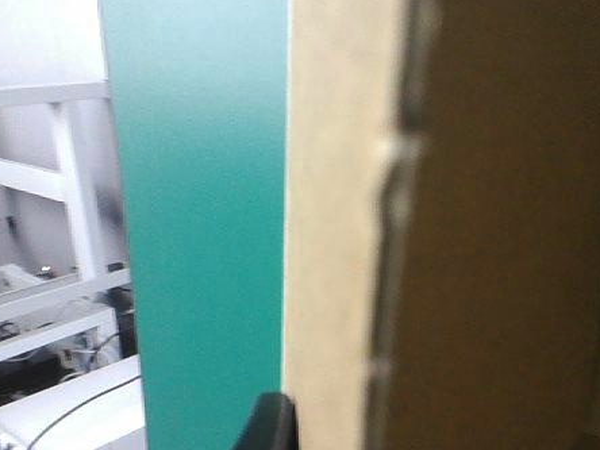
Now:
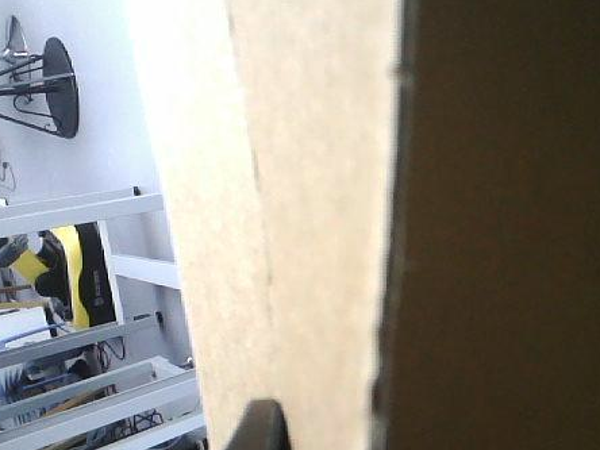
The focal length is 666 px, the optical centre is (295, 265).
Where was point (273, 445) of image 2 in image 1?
on the gripper
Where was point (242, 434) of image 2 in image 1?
on the gripper
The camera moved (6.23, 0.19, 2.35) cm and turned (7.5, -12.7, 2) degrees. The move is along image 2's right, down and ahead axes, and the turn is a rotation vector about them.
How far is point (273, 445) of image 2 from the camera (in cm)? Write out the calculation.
In image 1: it moves with the camera, so can't triangulate
Depth by eye ≈ 9.5 cm
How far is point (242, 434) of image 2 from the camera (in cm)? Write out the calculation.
In image 1: it moves with the camera, so can't triangulate
Depth by eye ≈ 9.9 cm
